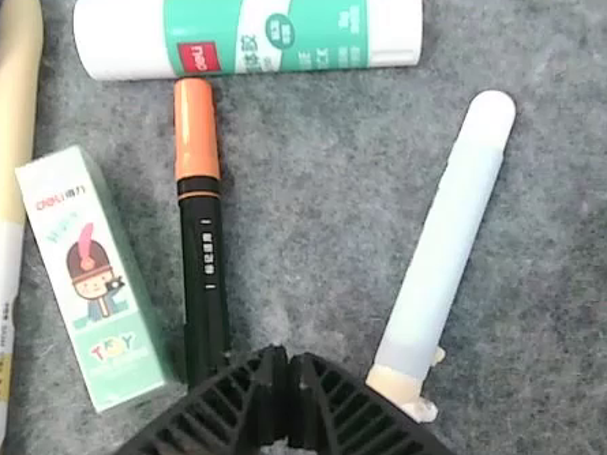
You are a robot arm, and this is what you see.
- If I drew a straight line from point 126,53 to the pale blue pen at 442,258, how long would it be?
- Roughly 8.9 cm
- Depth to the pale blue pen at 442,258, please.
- Roughly 14.0 cm
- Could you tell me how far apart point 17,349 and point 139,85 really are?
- Roughly 7.3 cm
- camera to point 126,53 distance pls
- Roughly 15.1 cm
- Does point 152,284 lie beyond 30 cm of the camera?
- No
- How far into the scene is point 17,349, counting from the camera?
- Roughly 15.0 cm
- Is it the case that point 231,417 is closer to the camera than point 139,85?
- Yes
